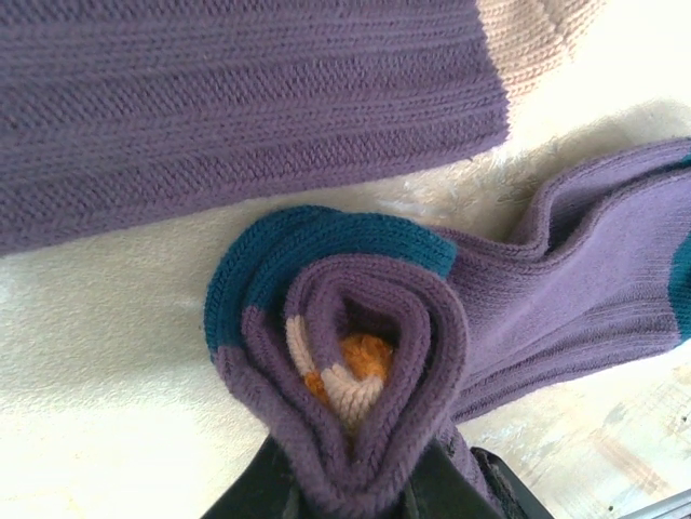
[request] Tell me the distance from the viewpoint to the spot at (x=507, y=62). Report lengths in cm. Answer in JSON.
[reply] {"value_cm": 7.6}
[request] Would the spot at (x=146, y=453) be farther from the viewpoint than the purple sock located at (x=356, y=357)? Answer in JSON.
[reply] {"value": true}
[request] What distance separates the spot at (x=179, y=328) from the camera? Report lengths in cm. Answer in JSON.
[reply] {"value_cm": 9.2}
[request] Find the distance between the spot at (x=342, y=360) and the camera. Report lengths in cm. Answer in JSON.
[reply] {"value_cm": 7.9}
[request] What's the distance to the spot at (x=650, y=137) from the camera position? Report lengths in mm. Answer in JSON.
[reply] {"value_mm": 137}
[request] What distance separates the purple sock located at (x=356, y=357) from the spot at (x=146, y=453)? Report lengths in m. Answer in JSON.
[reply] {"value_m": 0.063}
